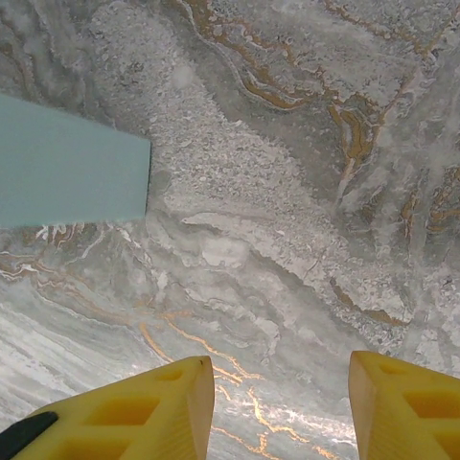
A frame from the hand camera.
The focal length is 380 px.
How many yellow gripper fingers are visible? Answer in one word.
Two
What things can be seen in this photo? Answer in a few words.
Yellow gripper fingers, a pale blue-green object, a marbled surface
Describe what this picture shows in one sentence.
A gripper's yellow fingers reach over a grey marbled surface with gold veins, with a plain pale blue-green object partly in view at the left edge.
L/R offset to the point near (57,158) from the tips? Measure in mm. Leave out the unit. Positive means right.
-80
